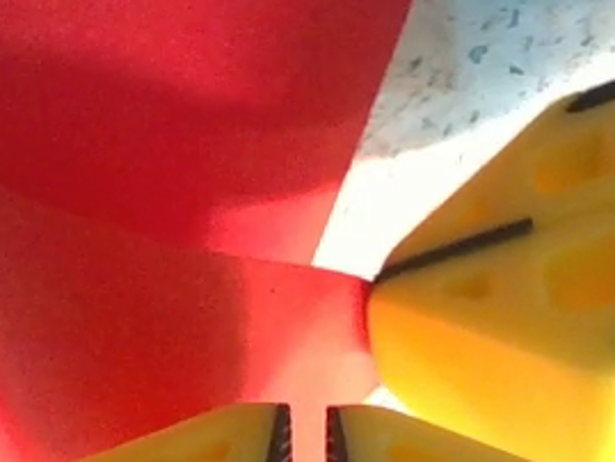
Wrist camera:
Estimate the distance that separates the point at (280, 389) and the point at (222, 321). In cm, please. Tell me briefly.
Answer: It's about 1.7 centimeters.
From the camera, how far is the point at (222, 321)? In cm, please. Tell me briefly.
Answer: 11.7 centimeters or so.
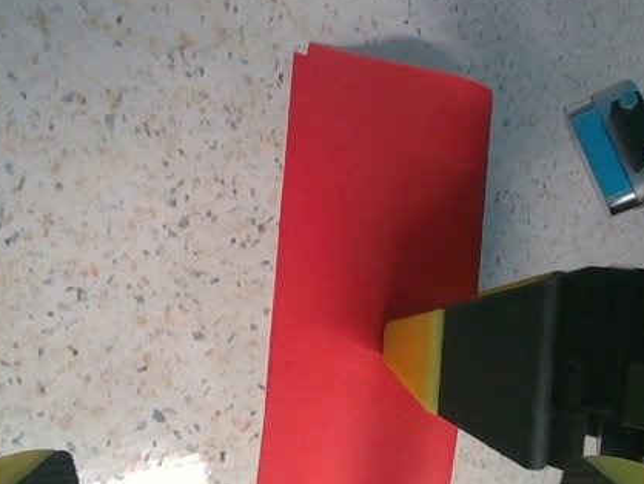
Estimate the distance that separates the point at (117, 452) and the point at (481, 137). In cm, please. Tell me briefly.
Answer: It's about 19.4 centimeters.
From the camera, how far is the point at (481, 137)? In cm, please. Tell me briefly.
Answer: 26.7 centimeters or so.
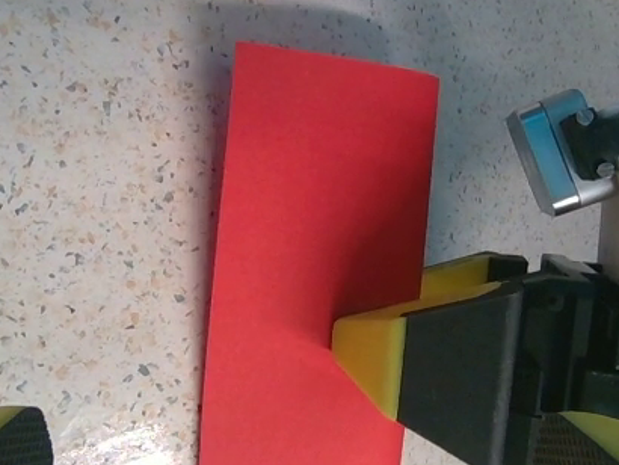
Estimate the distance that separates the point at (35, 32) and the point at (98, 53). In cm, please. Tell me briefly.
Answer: It's about 1.9 centimeters.
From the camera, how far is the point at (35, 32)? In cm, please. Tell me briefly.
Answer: 16.0 centimeters or so.
